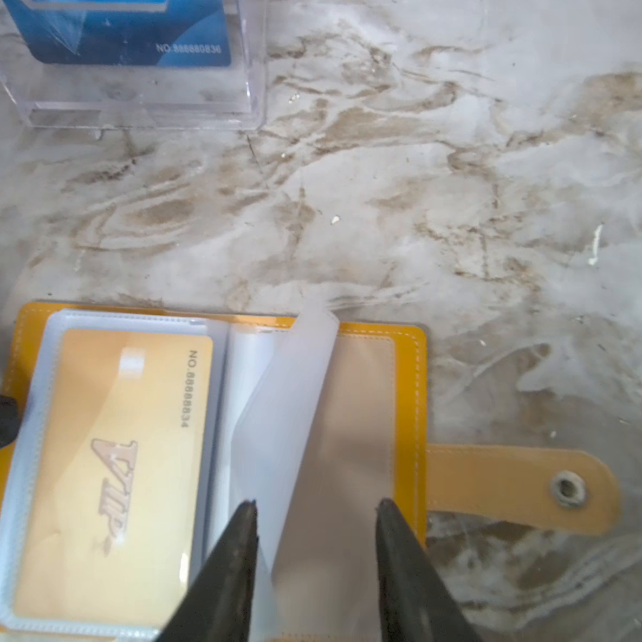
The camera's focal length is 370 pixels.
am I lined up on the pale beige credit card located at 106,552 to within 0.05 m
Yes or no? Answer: no
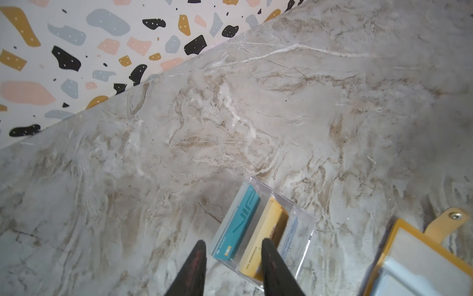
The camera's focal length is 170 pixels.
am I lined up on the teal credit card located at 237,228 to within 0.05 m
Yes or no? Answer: no
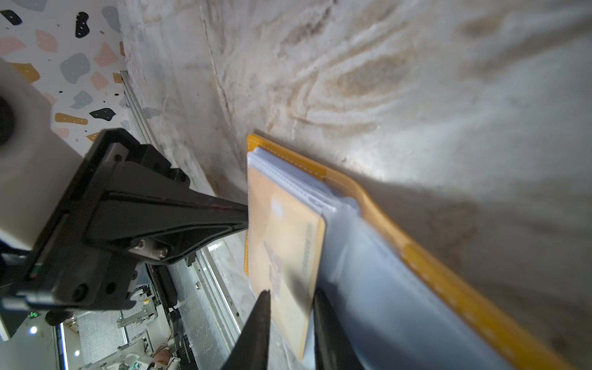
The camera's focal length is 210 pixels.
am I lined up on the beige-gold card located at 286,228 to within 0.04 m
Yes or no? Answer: yes
